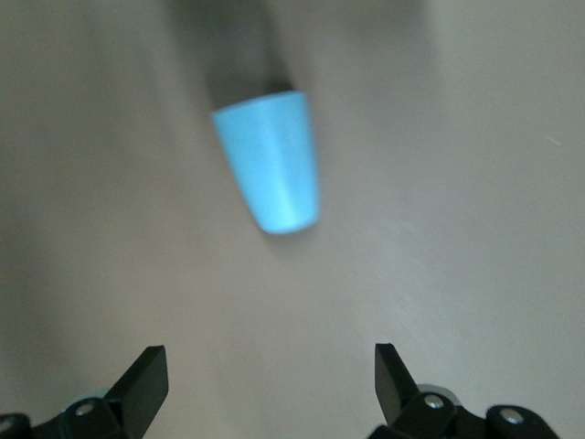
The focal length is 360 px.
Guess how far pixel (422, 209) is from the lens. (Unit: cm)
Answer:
34 centimetres.
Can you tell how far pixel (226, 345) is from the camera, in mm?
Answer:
381 millimetres.
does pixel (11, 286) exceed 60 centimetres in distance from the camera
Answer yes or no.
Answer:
No.
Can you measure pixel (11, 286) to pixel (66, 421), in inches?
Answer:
15 inches.
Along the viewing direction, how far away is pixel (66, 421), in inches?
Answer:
4 inches.
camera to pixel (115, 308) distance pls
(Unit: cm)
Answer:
38 centimetres.
